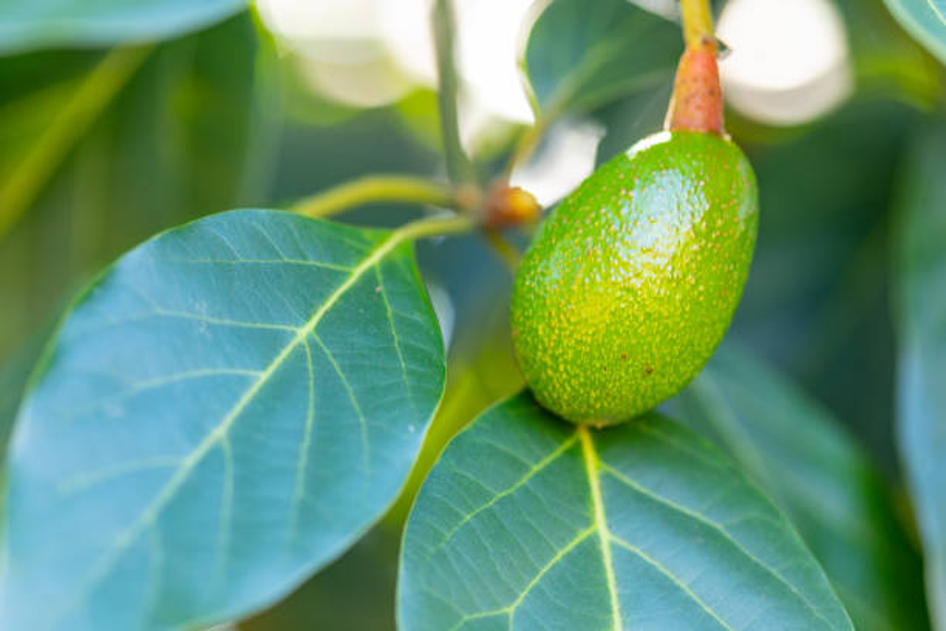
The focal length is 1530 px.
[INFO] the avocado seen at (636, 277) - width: 38 millimetres
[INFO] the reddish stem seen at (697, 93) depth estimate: 297 millimetres
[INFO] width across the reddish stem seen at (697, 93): 9 millimetres
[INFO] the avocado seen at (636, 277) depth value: 274 millimetres
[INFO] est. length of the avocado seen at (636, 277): 59 millimetres
